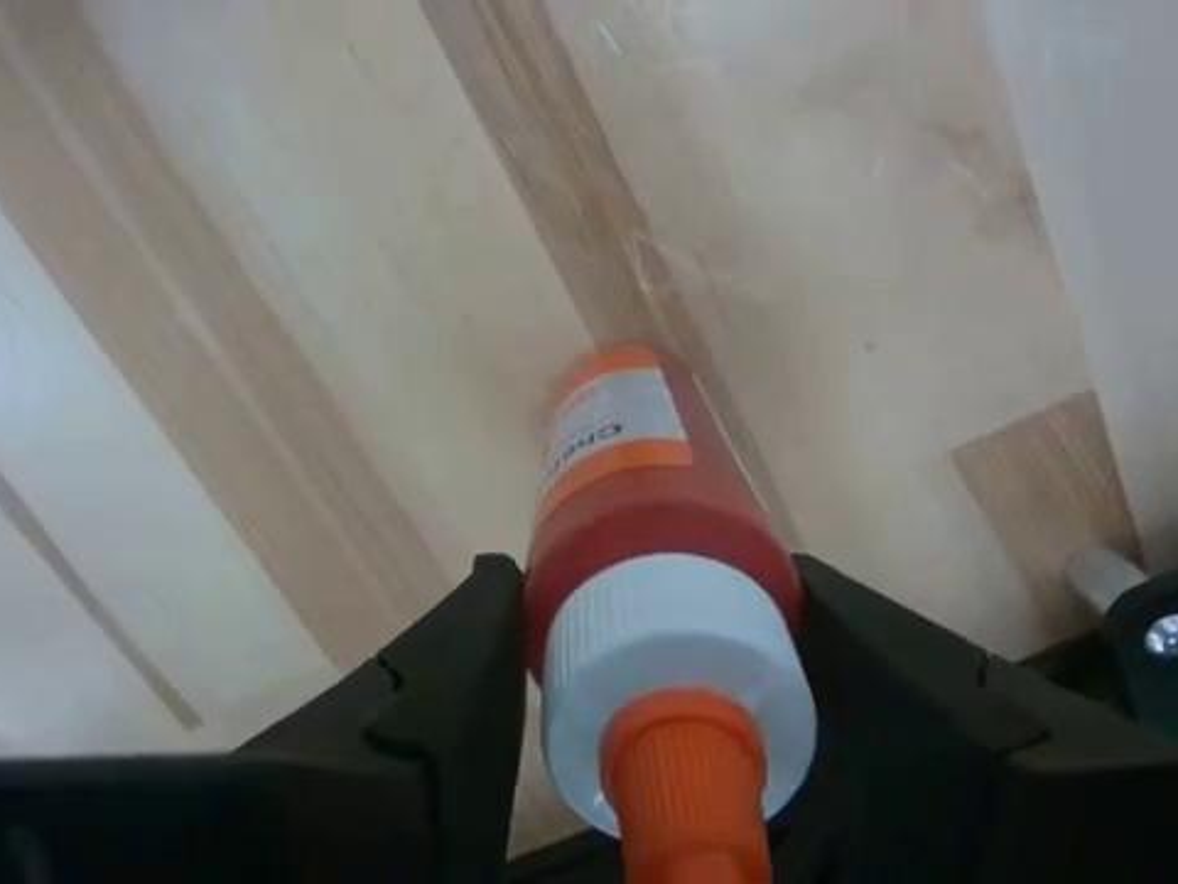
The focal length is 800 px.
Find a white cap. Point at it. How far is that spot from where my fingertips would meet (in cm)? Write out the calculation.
Where the fingertips would meet: pixel (654, 583), depth ≈ 10.9 cm
White cap: pixel (668, 622), depth ≈ 7.5 cm
Forward = object depth - fingertip depth = 7.5 - 10.9 = -3.4 cm
Right of the fingertips ≈ -0.2 cm
Down from the fingertips ≈ -0.2 cm
Total distance = √(forward² + right² + down²) = √((-3.4)² + (-0.2)² + (-0.2)²) = 3.4 cm
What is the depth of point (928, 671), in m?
0.071
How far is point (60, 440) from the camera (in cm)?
17.0
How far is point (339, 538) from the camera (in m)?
0.178
